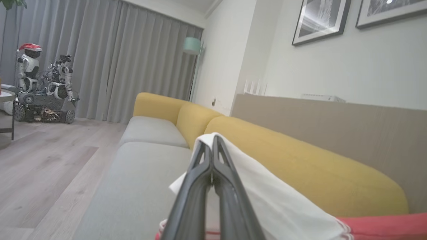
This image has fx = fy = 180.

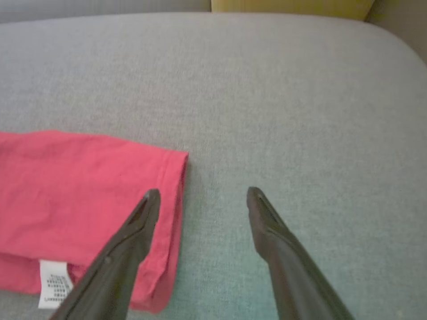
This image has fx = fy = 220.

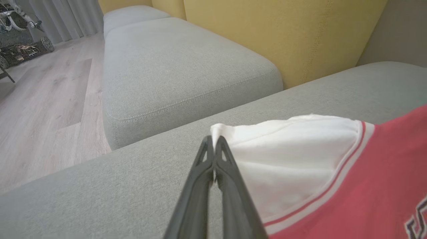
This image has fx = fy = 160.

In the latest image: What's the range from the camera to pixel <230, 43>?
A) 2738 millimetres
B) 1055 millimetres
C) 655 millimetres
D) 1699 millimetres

C) 655 millimetres

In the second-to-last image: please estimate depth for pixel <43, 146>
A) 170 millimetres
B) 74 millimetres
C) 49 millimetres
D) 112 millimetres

A) 170 millimetres

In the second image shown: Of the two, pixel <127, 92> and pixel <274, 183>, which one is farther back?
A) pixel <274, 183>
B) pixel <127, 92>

B) pixel <127, 92>

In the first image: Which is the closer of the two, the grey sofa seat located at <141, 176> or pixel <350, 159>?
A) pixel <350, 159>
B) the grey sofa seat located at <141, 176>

A) pixel <350, 159>

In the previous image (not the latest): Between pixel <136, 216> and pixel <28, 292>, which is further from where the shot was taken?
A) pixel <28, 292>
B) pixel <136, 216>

A) pixel <28, 292>

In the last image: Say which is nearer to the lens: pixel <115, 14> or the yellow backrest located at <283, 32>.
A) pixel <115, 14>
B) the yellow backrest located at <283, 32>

B) the yellow backrest located at <283, 32>

